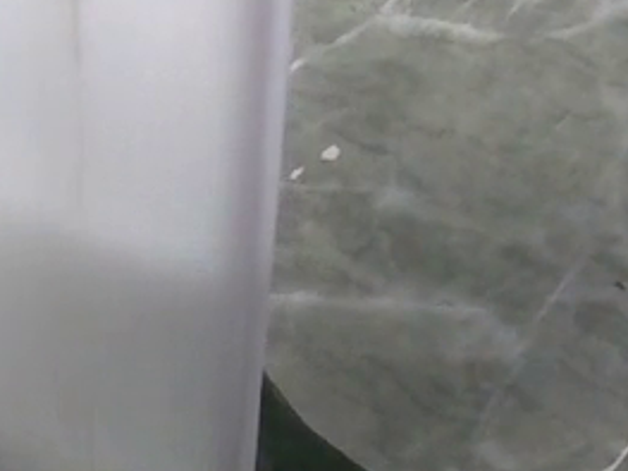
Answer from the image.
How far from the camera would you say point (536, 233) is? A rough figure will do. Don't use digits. Twenty-seven centimetres.
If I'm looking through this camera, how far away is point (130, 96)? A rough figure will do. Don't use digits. Six centimetres.
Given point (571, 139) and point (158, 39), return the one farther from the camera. Point (571, 139).
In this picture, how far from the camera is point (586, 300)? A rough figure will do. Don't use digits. Twenty-seven centimetres.
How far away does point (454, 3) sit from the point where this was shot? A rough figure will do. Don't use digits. Twenty-seven centimetres.
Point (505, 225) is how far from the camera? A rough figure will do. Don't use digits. Twenty-seven centimetres.
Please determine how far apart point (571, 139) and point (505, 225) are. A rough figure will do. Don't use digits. Three centimetres.
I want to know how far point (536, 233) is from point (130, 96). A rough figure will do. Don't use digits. Twenty-two centimetres.
